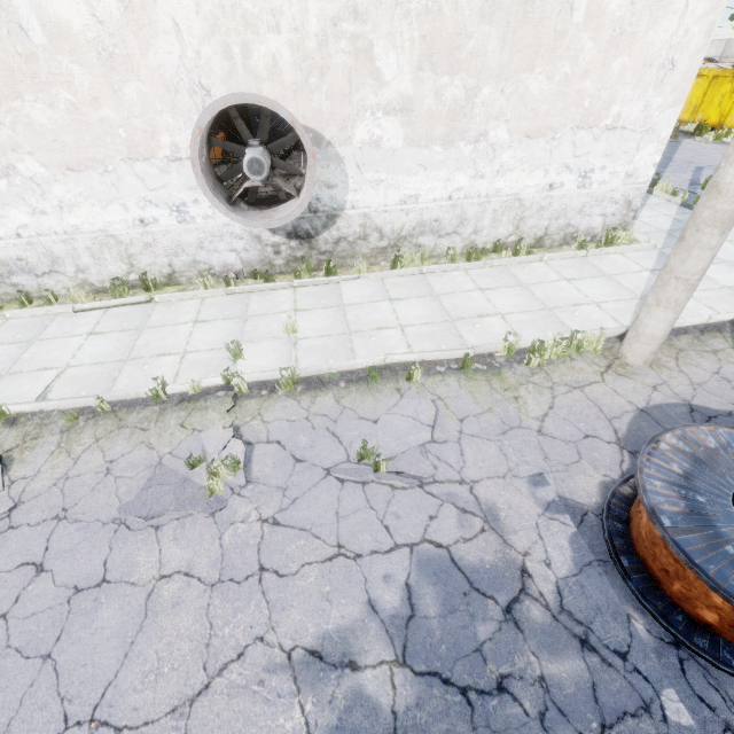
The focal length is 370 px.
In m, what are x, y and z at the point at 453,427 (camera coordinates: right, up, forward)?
(1.21, -0.84, 5.12)

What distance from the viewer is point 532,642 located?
326 centimetres

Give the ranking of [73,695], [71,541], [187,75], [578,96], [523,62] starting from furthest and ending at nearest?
[578,96], [523,62], [187,75], [71,541], [73,695]

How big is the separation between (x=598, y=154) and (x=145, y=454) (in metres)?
10.6

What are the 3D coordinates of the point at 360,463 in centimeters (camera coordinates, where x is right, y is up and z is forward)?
(-8, -125, 472)

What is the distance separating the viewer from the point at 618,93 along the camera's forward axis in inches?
294

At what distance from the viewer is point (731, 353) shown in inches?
240

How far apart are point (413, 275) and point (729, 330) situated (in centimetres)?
595

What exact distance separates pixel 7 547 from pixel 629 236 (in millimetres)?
13109

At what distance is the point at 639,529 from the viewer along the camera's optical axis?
146 inches

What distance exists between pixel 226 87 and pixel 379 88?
2725mm

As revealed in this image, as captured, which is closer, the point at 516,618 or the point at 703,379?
the point at 516,618

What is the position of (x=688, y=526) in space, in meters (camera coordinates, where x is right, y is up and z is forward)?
(2.73, -1.36, 3.11)

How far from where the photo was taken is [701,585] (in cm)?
310

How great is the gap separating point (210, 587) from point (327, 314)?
5.03 m

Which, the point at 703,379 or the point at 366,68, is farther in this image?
the point at 366,68

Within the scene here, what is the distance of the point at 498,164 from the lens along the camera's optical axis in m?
7.99

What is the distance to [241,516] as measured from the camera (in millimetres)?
4238

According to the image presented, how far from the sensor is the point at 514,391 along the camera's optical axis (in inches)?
221

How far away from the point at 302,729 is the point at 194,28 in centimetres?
913

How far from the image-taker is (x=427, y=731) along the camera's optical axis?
2.86m

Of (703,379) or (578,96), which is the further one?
(578,96)

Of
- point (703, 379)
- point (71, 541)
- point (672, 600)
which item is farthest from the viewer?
point (703, 379)
